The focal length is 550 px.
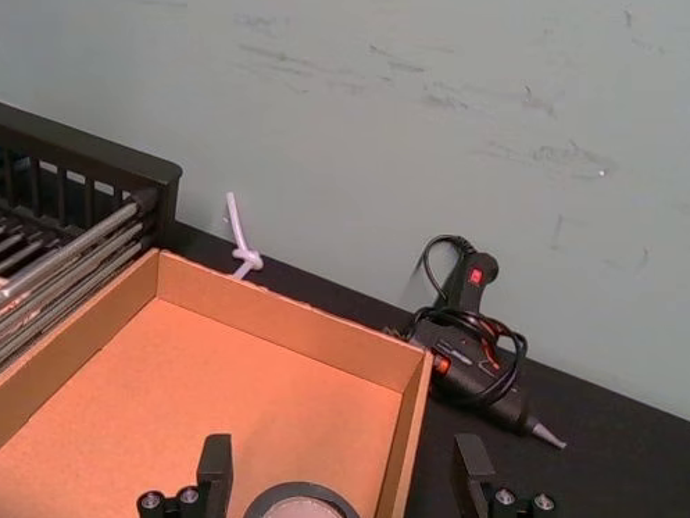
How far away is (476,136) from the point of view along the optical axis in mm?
389

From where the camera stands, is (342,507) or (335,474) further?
(335,474)

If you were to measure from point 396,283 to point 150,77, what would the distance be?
0.26 m

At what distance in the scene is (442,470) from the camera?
0.32 meters

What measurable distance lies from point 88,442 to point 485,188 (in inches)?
12.05

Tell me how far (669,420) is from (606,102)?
0.797 ft

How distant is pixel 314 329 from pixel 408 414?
3.42 inches

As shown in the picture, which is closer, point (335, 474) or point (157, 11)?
point (335, 474)

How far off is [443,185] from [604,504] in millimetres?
236

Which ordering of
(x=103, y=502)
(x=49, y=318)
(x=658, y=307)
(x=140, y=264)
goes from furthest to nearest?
1. (x=658, y=307)
2. (x=140, y=264)
3. (x=49, y=318)
4. (x=103, y=502)

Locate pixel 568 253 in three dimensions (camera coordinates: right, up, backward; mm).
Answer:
(164, 4, -407)

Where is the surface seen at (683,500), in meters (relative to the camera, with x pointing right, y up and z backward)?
(0.217, -0.155, -0.347)

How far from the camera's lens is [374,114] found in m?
0.40

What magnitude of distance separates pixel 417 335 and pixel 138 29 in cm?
31.4

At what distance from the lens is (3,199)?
1.331 feet

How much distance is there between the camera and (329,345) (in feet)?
1.20

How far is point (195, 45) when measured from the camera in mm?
416

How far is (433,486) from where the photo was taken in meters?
0.31

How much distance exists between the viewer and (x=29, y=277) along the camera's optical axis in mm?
257

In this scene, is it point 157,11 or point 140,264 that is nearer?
point 140,264

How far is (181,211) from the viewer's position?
1.598 ft

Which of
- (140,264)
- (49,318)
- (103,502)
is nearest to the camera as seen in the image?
(103,502)

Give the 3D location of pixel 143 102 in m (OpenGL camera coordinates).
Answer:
(-0.166, 0.129, -0.450)
